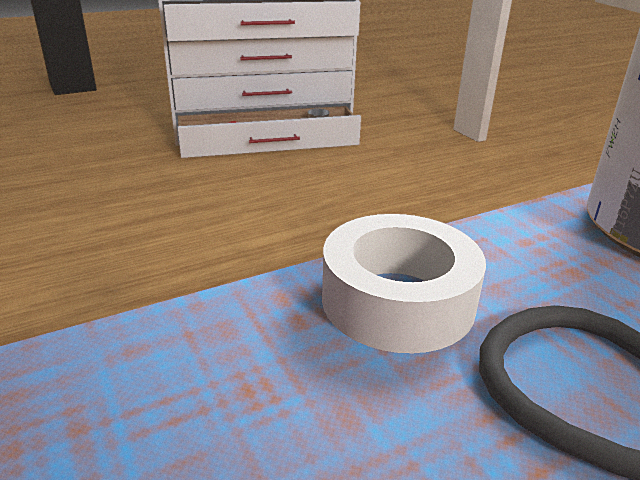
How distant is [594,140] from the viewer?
6.656ft

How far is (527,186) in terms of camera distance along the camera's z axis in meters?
1.69

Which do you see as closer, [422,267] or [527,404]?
[527,404]

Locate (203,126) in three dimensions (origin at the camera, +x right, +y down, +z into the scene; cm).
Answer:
(-36.3, -35.4, 175.3)

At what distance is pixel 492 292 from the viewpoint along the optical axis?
192mm

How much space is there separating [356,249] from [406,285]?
0.03 metres

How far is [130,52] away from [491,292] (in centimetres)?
316.5

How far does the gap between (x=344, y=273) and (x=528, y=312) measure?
0.191 ft

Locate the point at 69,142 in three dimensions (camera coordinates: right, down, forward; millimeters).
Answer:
(-849, -330, 1906)

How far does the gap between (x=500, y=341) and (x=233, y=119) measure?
6.084 ft

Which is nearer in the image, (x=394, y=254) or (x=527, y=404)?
(x=527, y=404)

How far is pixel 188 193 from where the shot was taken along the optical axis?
5.253ft

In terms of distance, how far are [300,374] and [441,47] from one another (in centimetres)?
337.9

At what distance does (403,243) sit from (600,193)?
90mm

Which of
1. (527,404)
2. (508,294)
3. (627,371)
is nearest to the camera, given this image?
(527,404)

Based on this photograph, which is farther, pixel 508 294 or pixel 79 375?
pixel 508 294

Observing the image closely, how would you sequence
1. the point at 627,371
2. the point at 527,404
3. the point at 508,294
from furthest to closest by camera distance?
1. the point at 508,294
2. the point at 627,371
3. the point at 527,404

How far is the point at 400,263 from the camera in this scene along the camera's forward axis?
0.651ft

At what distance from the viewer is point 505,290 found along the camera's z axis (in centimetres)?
19.3

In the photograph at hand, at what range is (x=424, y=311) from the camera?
0.16 m

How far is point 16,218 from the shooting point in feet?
4.79

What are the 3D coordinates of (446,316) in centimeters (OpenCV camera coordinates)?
(3.6, 2.2, 16.1)

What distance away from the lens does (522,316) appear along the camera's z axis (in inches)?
6.72
